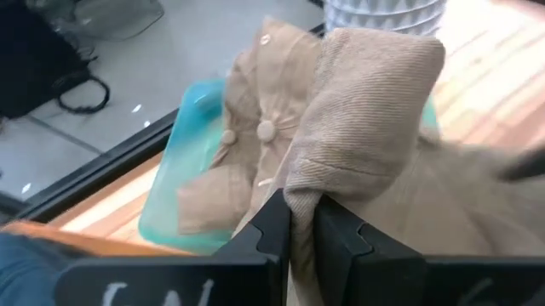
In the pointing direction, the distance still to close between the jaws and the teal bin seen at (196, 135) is 24 centimeters.
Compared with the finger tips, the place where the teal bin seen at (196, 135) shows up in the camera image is higher.
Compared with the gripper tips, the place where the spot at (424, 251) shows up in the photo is lower.
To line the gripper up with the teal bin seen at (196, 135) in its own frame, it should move 11 centimeters to the left and 4 centimeters down.
